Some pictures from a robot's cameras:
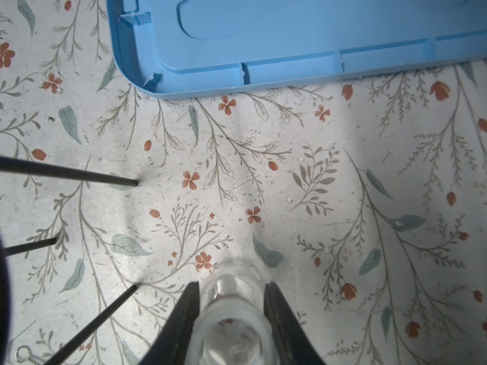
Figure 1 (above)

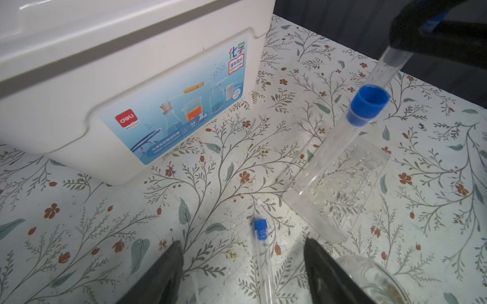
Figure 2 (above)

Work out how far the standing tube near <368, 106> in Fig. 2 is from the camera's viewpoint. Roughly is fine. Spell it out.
Nine centimetres
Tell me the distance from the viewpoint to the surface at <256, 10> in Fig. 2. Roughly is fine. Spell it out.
Nineteen centimetres
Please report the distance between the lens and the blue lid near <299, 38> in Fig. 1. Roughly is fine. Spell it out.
Sixteen centimetres
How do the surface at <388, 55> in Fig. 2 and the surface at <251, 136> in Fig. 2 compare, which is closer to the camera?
The surface at <388, 55> in Fig. 2
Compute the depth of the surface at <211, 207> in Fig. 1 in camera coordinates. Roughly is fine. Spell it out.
Sixteen centimetres
